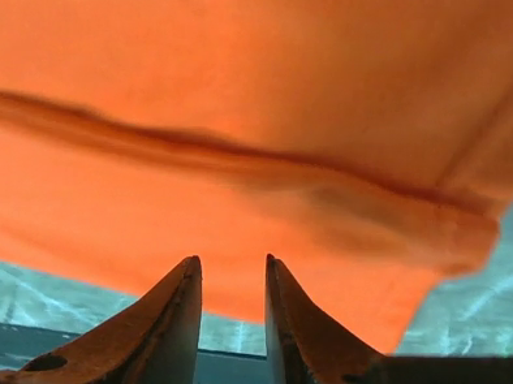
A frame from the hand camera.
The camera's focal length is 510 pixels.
My fingers vs the orange cloth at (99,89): how far apart, left to right?
Answer:
The side-to-side move that centers the gripper on the orange cloth is 0.035 m to the left.
Camera distance of the orange cloth?
Answer:
From the viewpoint of this photo, the orange cloth is 0.136 m away.
